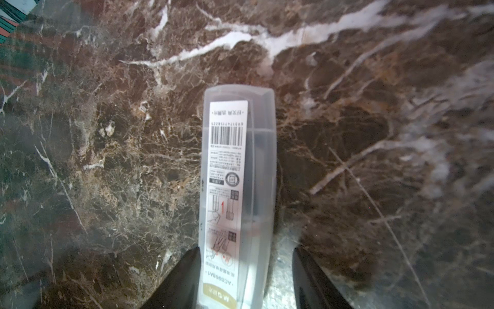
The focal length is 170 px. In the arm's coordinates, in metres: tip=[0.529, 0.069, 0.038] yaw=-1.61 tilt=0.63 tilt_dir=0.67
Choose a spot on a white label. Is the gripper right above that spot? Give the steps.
White label: pixel (227, 160)
Spot straight below the gripper: (246, 257)
Gap right in the picture: about -0.009 m
Gap up in the picture: about 0.050 m
Picture right, in the arm's axes = (cos(yaw), sin(yaw)) = (cos(-1.61), sin(-1.61)) = (-0.039, -0.999)
Picture up, in the arm's axes = (-sin(yaw), cos(yaw)) = (0.999, -0.039)
Move = gap right * picture right + gap up * picture up = -0.009 * (-0.039, -0.999) + 0.050 * (0.999, -0.039) = (0.050, 0.007) m
New position = tip + move = (0.529, 0.069) + (0.050, 0.007) = (0.579, 0.076) m
Length of the move = sqrt(0.050^2 + 0.007^2) = 0.050 m
Lined up (within 0.02 m)? 0.050 >= 0.02, so no
